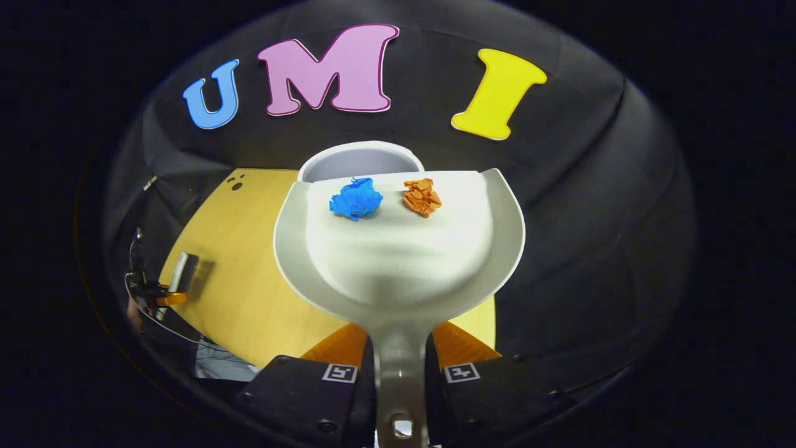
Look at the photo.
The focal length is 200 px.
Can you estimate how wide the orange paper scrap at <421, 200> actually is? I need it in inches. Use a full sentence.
For the orange paper scrap at <421, 200>, the width is 1.1 inches.
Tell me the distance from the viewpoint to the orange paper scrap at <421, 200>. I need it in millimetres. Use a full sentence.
The orange paper scrap at <421, 200> sits 167 millimetres from the camera.
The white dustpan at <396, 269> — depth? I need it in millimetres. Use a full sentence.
The distance from the camera to the white dustpan at <396, 269> is 151 millimetres.
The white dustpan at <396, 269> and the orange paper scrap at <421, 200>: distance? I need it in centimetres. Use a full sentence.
The real-world distance between the white dustpan at <396, 269> and the orange paper scrap at <421, 200> is approximately 6.9 centimetres.
